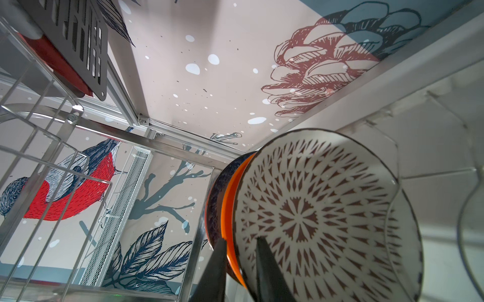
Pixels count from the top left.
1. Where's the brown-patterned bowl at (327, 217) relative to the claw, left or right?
right
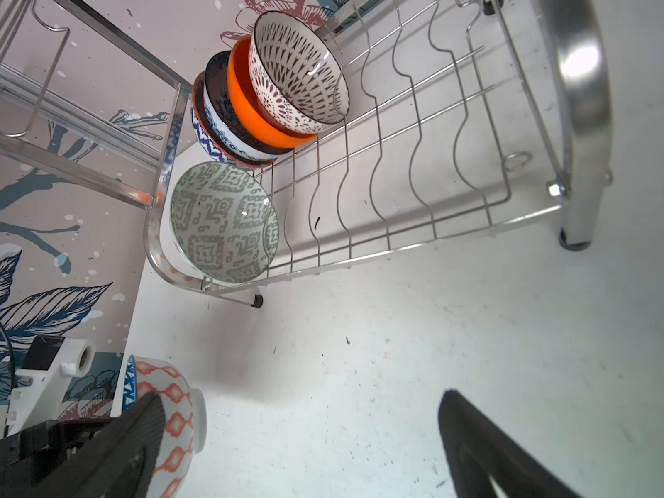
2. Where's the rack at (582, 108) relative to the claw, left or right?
right
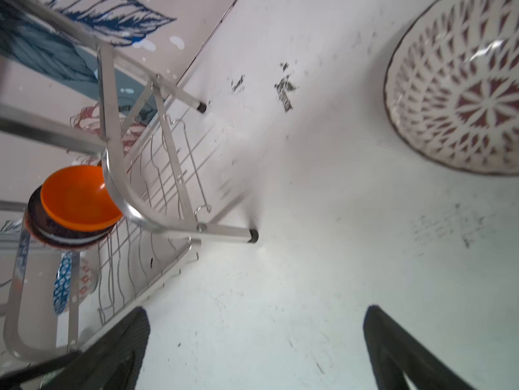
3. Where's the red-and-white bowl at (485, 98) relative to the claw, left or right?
right
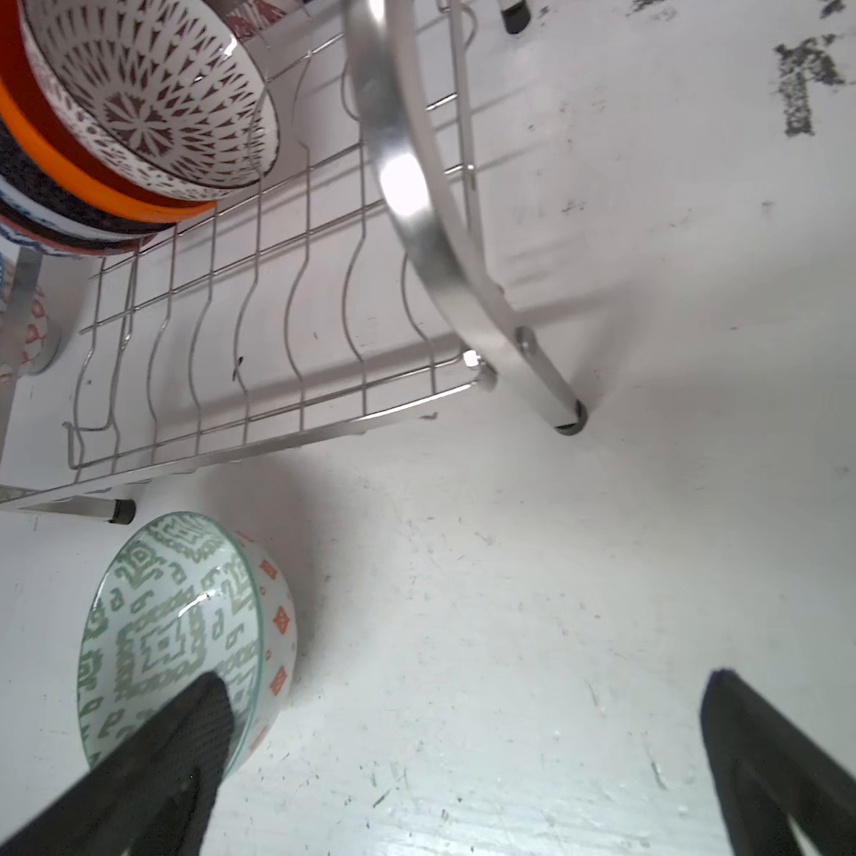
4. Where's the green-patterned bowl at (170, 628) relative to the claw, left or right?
left
